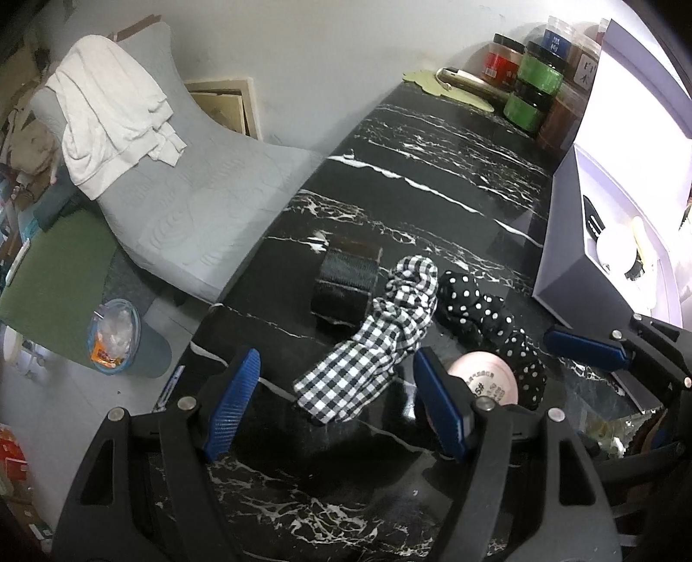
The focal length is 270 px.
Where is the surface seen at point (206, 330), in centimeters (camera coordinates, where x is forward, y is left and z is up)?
(14.1, 7.7, -3.1)

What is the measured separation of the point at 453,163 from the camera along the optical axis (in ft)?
0.746

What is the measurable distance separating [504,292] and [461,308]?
0.053 metres

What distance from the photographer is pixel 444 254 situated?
0.172 m

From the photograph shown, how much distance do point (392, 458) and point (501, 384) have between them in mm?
67

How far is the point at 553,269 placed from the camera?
0.143m

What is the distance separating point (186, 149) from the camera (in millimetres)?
582

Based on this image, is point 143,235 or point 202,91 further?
point 202,91

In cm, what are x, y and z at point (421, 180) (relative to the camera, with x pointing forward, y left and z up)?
(21.0, -7.2, 8.3)

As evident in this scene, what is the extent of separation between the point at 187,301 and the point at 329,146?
0.779 meters

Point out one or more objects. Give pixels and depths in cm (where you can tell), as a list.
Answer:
- open white box [563, 242]: 14.4 cm
- black marble table [431, 143]: 24.4 cm
- green mat [449, 88]: 33.5 cm
- black-and-white checked scrunchie [367, 345]: 10.6 cm
- black woven band [346, 281]
- black polka-dot scrunchie [479, 312]: 13.1 cm

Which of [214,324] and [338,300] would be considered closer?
[338,300]

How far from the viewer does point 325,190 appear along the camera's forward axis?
198 mm

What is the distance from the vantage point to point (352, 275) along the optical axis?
0.116 metres

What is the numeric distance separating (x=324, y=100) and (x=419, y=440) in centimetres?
69.9

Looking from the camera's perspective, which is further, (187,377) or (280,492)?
(187,377)

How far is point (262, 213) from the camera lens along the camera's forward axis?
0.557 m

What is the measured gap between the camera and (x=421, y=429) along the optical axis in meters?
0.118
